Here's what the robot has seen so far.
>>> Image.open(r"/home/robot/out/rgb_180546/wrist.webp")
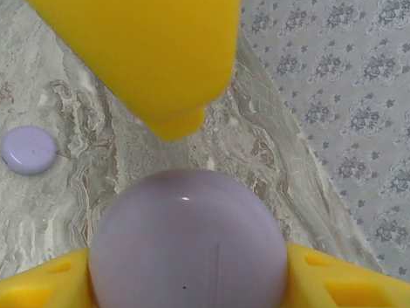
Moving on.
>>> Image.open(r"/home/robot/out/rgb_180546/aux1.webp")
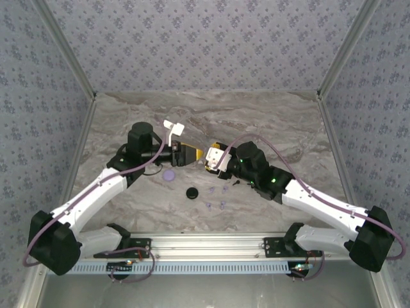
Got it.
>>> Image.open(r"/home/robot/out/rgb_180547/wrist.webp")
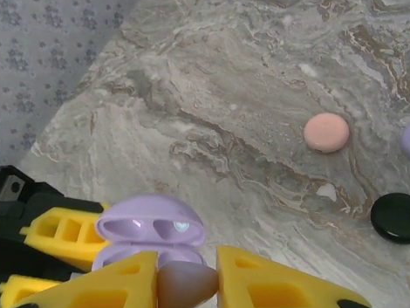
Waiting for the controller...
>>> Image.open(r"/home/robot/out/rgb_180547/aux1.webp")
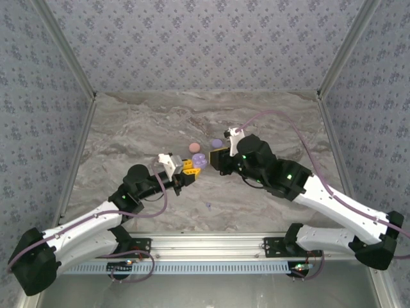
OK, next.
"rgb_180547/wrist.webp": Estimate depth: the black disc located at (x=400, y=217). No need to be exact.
Somewhere near 33 cm.
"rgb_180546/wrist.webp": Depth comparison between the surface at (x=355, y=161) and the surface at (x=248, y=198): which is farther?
The surface at (x=355, y=161) is the more distant one.
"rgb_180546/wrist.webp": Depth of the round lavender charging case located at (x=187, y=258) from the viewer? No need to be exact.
Looks like 8 cm.
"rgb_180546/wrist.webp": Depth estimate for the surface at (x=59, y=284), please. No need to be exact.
Roughly 7 cm.
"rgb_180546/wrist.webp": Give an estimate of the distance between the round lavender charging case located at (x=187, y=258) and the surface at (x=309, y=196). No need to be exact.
51 cm
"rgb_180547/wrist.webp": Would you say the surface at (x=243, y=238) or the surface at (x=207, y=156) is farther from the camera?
The surface at (x=207, y=156) lies farther out.
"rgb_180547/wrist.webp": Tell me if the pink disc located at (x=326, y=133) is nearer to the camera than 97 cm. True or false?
true
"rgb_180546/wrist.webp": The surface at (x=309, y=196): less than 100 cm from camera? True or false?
true
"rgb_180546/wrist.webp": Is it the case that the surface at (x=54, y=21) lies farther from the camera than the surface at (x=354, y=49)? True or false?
false
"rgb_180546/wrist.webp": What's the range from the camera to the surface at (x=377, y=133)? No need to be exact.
I'd say 57 cm.
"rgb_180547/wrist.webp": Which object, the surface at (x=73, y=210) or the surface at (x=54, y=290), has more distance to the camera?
It would be the surface at (x=73, y=210).
